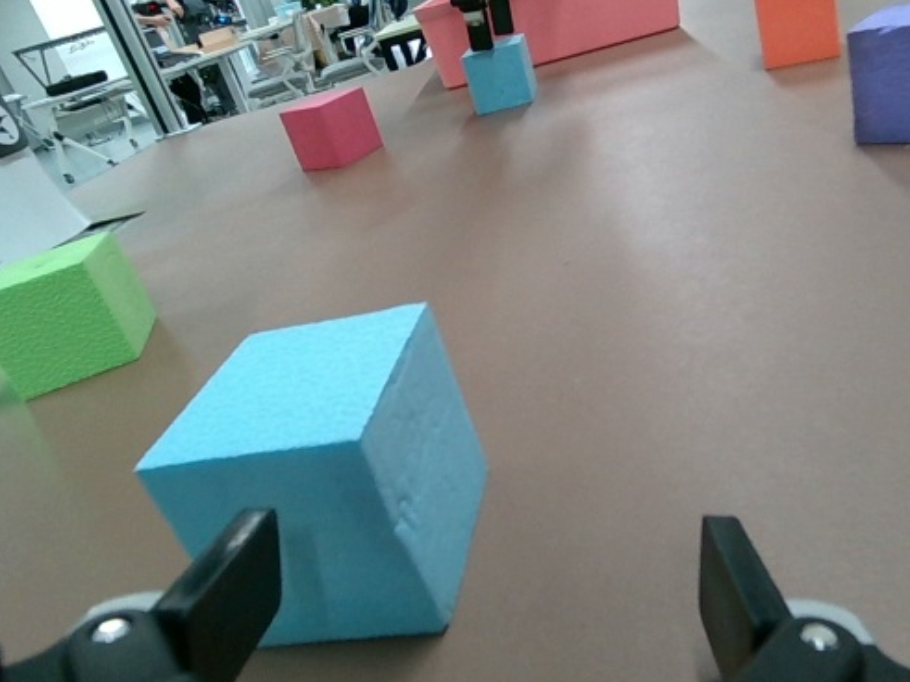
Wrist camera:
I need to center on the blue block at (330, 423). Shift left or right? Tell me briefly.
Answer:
Hmm, left.
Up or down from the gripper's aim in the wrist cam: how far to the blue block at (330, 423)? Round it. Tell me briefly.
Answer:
Just 1 inch up.
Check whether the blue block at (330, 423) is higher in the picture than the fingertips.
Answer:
Yes.
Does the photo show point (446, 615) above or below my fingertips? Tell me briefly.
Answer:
Point (446, 615) appears below the fingertips in the photo.
